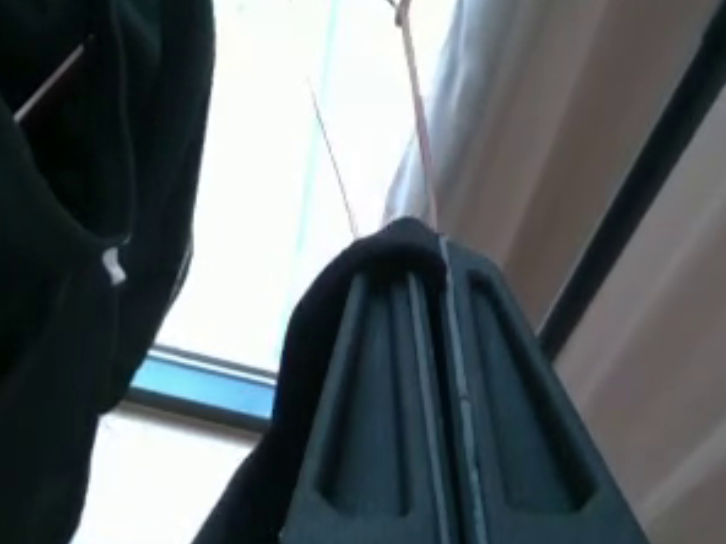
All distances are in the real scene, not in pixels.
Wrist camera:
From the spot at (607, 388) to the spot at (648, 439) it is 7 cm.
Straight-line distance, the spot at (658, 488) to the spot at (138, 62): 72 cm.
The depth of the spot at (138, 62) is 46 cm.
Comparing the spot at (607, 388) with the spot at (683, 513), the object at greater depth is the spot at (683, 513).
